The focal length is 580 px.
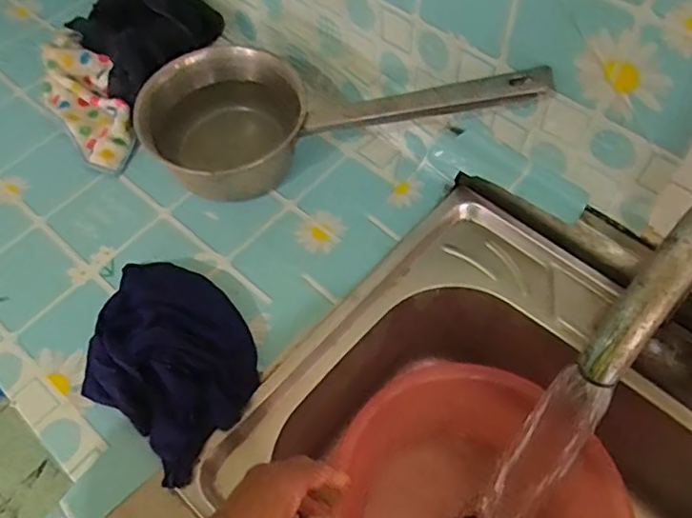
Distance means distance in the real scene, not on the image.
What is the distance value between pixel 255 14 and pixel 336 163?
226mm

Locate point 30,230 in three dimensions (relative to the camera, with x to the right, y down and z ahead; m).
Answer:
(-0.353, -0.031, 0.648)

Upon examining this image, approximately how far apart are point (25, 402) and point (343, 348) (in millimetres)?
308

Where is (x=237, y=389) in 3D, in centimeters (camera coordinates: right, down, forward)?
(-9.7, 11.8, 52.0)

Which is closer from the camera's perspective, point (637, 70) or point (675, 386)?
point (637, 70)

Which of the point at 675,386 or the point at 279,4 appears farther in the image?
the point at 279,4

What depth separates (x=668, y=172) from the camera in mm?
487

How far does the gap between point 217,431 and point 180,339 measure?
8.8 centimetres

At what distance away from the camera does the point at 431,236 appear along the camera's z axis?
616 mm

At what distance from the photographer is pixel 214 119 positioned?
662mm

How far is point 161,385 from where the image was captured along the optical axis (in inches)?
20.00

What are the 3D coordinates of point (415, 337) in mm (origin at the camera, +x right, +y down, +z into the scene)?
(79, 90, 661)

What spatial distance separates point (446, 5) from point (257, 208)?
285 millimetres

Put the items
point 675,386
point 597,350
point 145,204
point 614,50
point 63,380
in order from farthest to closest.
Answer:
point 145,204, point 63,380, point 675,386, point 614,50, point 597,350

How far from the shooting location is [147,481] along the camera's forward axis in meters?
0.504

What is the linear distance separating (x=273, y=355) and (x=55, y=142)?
417 millimetres

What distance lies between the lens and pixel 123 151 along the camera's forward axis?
68.0 cm

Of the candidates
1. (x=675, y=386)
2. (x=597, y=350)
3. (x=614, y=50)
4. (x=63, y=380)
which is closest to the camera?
(x=597, y=350)

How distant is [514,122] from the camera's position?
0.566 meters

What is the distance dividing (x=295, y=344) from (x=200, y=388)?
0.327ft

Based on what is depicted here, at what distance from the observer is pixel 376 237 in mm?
653

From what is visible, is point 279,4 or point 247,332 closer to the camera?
point 247,332

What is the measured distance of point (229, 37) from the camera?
80.2 cm
